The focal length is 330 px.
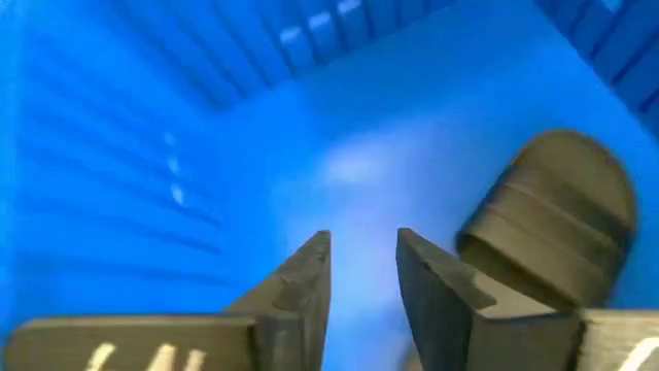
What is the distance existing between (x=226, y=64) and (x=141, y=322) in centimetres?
34.4

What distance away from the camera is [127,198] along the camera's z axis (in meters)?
0.235

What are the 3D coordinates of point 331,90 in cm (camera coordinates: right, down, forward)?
(-0.5, -10.5, 36.5)

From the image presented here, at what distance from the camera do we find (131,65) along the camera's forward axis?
11.41 inches

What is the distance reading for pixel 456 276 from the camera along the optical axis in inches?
2.84

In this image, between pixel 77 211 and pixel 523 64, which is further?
pixel 523 64

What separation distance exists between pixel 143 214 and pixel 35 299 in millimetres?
96

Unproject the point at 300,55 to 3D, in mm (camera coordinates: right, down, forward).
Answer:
(-38, -141, 358)

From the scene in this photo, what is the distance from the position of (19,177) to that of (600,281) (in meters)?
0.358

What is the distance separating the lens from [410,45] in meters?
0.358

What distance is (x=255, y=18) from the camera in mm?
304

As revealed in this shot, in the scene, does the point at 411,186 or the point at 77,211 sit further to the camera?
the point at 411,186

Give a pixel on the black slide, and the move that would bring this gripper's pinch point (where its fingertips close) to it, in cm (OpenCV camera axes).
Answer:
(556,227), offset (14.9, 1.1, 13.2)

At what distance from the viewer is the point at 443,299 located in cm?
7.1

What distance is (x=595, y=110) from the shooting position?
0.292m

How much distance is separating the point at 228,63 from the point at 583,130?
336mm

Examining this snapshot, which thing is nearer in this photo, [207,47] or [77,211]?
[77,211]

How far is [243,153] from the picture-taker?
365 mm
